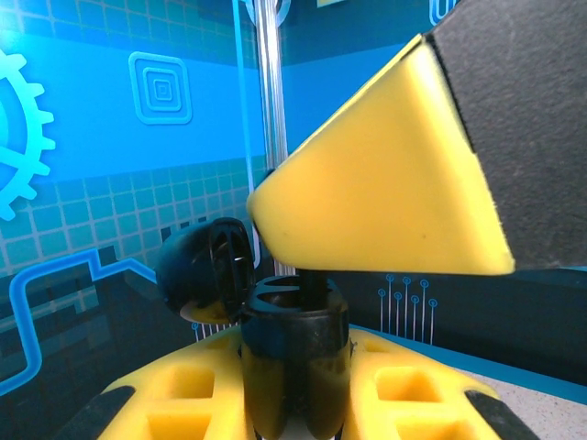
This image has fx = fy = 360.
Input: So how far away from us is the round black charging case at x=293, y=353 in this picture in millimeters? Say it as you would aloud.
Output: sixty millimetres
Input: Which is closer to where the photo was taken from, the point at x=75, y=194 or the point at x=326, y=73?
Output: the point at x=75, y=194
Input: From the camera, how far is the point at x=180, y=305 in millimeters? Say it as you would aloud.
Output: eighty-five millimetres
Input: Which one's nearer, the point at x=184, y=245 or the point at x=337, y=346?
Output: the point at x=337, y=346
Input: What's the camera depth reading for the point at x=291, y=265 in millimeters? Say it as you would aloud.
Output: sixty-six millimetres
Input: Is the point at x=143, y=48 less than 800 millimetres from the camera? Return a boolean.
Output: true
